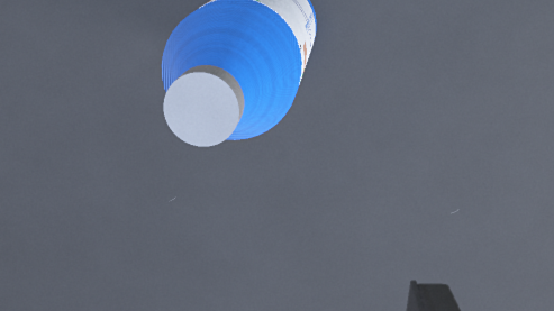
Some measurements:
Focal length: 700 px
What's the sideways correction so the jaws line up with the spot at 32,103?
15.5 cm left, roughly.

Which is nearer to the fingertips of the gripper, the spot at 500,103 or the bottle?
Pretty sure it's the bottle.

Given the gripper's current pointing direction, how far ahead of the fingertips is the spot at 32,103?
It's 34.1 cm.

